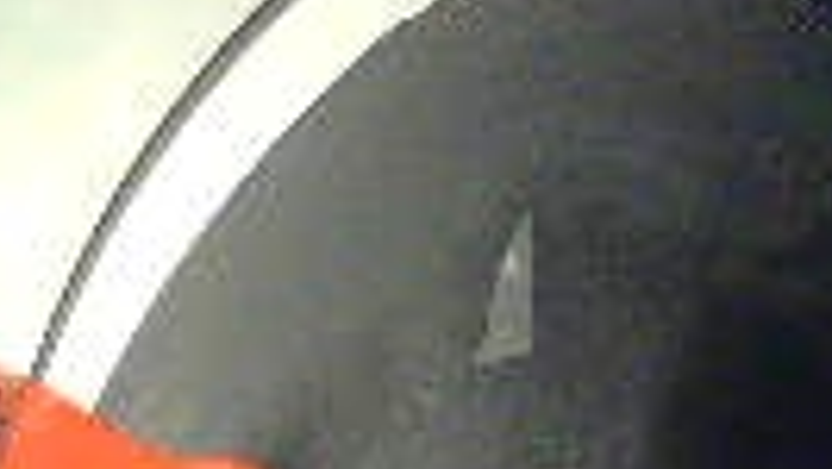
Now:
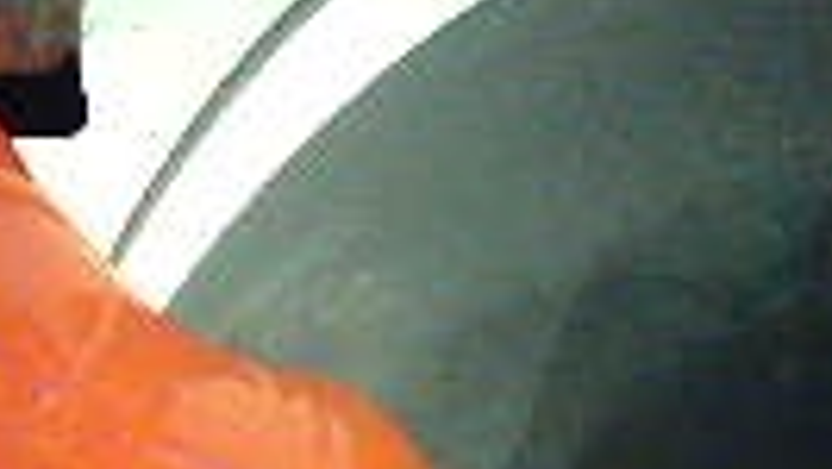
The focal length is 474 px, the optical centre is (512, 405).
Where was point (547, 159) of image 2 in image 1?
[278, 284]
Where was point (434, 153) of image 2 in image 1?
[229, 286]
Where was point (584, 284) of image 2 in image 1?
[275, 382]
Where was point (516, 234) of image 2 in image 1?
[252, 350]
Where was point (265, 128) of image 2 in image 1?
[132, 270]
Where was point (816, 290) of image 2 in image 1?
[376, 353]
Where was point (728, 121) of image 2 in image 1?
[370, 227]
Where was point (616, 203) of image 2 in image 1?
[300, 314]
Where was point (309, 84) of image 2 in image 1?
[161, 226]
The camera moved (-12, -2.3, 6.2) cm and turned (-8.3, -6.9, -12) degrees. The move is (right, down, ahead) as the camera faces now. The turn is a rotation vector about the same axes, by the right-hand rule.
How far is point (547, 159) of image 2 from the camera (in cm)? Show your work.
Match in image 1: (278, 284)
Lens distortion: too large to triangulate
Estimated depth: about 24.1 cm
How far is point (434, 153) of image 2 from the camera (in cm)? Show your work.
Match in image 1: (229, 286)
Lens distortion: too large to triangulate
Estimated depth: about 32.9 cm
